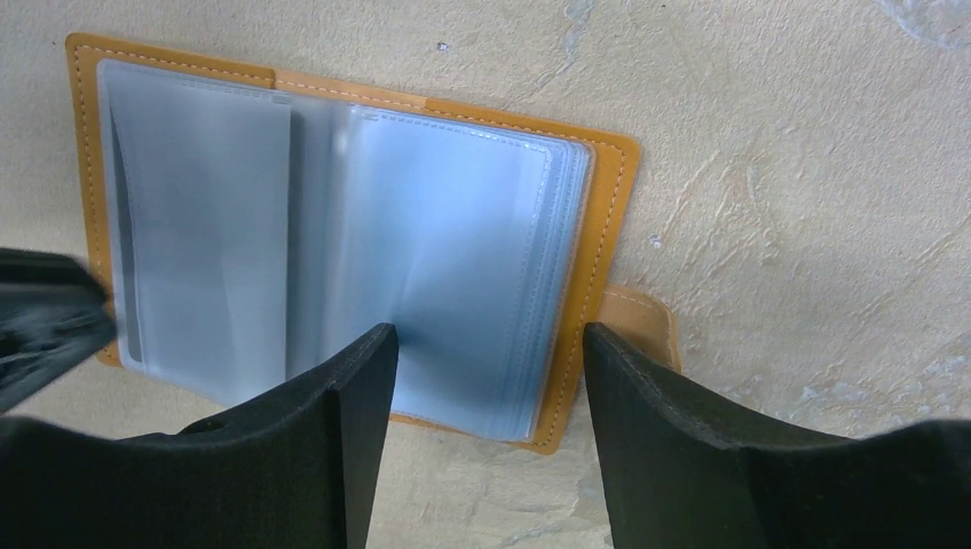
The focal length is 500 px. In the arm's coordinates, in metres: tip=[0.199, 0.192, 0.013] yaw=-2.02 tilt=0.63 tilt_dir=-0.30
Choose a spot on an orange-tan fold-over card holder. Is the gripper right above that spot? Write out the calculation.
Orange-tan fold-over card holder: pixel (200, 71)
Where the gripper would land: (490, 330)
Offset right in the picture: about -0.080 m
Offset up in the picture: about 0.075 m
Picture right, in the arm's axes = (cos(yaw), sin(yaw)) = (cos(-2.02), sin(-2.02)) = (-0.434, -0.901)
Picture up, in the arm's axes = (-sin(yaw), cos(yaw)) = (0.901, -0.434)
Move = offset right * picture right + offset up * picture up = -0.080 * (-0.434, -0.901) + 0.075 * (0.901, -0.434) = (0.102, 0.040) m
Target = tip + move = (0.199, 0.192) + (0.102, 0.040) = (0.301, 0.232) m
Length of the move = sqrt(0.102^2 + 0.040^2) = 0.110 m
Lined up (within 0.02 m)? 0.110 >= 0.02, so no
